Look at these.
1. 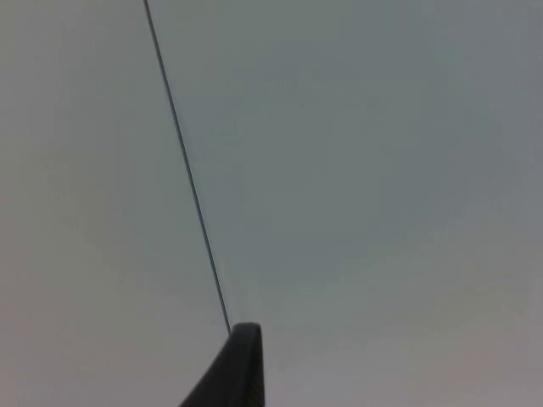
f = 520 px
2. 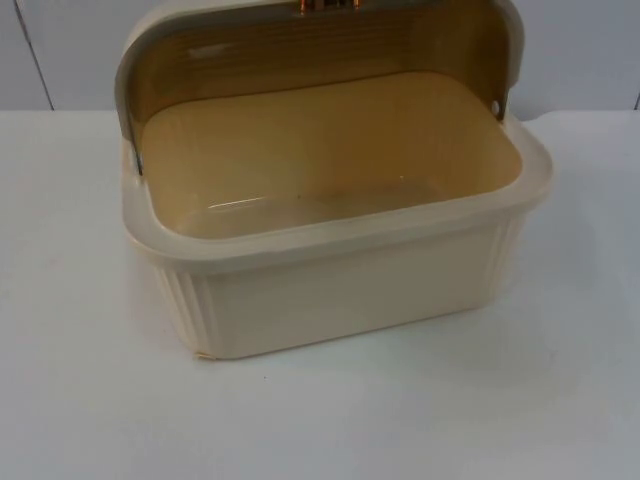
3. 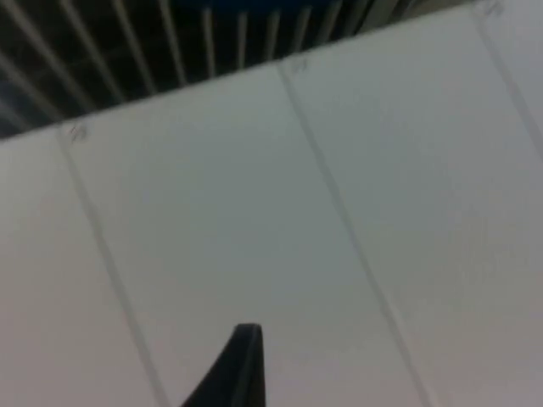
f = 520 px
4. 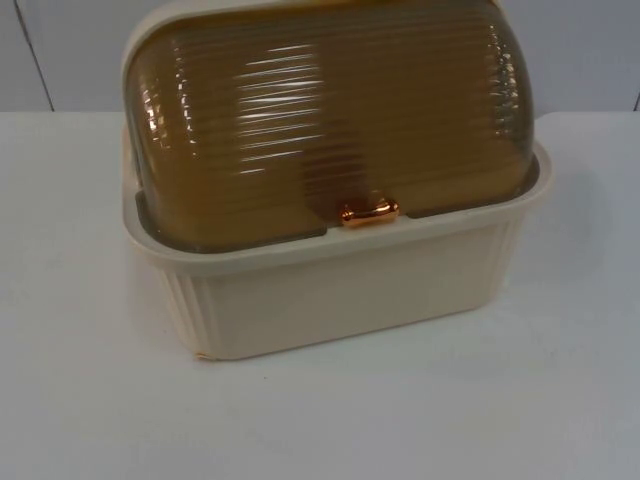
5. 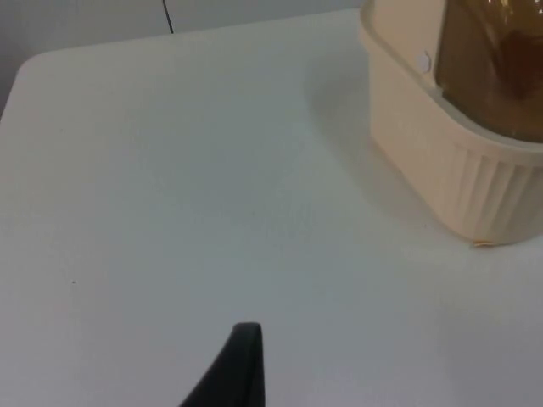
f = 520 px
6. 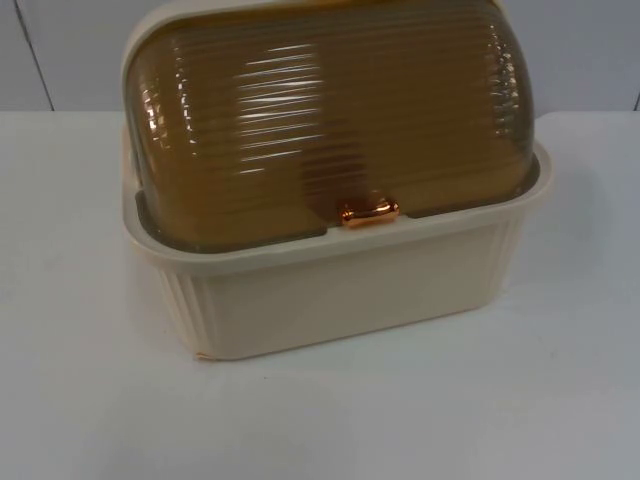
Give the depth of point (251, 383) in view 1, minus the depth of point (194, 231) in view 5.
-406 mm
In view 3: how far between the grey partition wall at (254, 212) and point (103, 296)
approximately 279 mm
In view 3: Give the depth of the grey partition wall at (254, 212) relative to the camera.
approximately 889 mm
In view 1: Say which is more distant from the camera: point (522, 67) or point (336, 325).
point (336, 325)
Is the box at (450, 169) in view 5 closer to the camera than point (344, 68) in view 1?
yes
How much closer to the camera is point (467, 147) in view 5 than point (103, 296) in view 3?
450 mm
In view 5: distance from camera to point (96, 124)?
approximately 621 mm
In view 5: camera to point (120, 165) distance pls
approximately 569 mm
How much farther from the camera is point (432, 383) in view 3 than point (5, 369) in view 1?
210 mm
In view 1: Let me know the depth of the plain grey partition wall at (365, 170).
approximately 572 mm
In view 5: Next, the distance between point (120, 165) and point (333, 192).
approximately 235 mm
